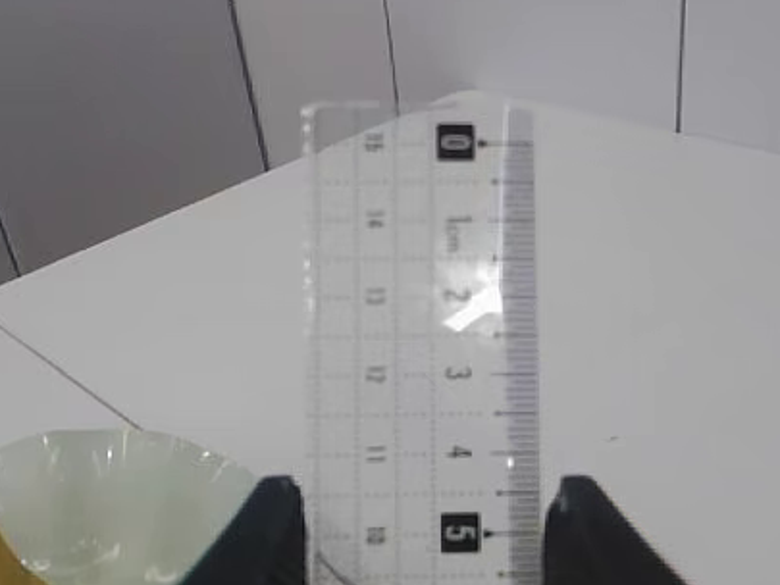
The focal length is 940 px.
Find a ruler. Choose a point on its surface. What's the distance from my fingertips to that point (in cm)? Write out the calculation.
Where the fingertips would meet: pixel (419, 503), depth ≈ 12.1 cm
Ruler: pixel (424, 439), depth ≈ 12.3 cm
Ahead = object depth - fingertip depth = 12.3 - 12.1 = 0.2 cm
Right of the fingertips ≈ 0.1 cm
Down from the fingertips ≈ -0.8 cm
Total distance = √(ahead² + right² + down²) = √(0.2² + 0.1² + (-0.8)²) = 0.8 cm
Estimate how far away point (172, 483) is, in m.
0.487
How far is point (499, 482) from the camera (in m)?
0.123
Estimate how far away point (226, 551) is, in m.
0.096
